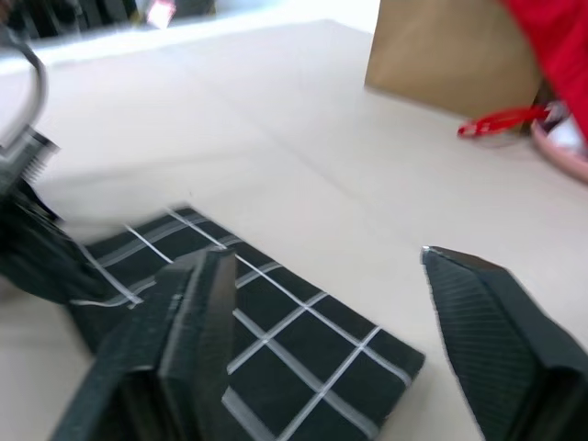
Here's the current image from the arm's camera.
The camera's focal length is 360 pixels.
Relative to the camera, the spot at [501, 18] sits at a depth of 15.0 inches.
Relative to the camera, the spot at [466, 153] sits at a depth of 14.8 inches.
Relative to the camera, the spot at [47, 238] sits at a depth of 8.7 inches.
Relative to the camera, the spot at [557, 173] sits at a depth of 13.6 inches.
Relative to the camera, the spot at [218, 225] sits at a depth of 11.1 inches.
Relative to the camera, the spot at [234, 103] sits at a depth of 18.6 inches.
